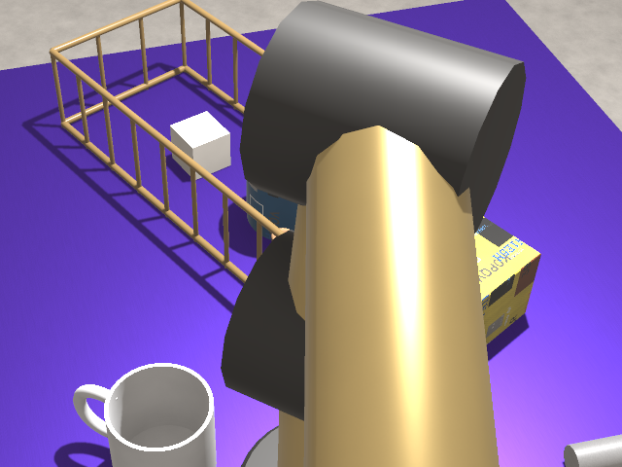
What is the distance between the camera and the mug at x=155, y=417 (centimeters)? 81.0
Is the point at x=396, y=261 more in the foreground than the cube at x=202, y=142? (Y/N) Y
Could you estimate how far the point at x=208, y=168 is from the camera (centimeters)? 104.2
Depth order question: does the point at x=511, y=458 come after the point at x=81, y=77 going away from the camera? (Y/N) N
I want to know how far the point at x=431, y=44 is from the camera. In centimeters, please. 51.3
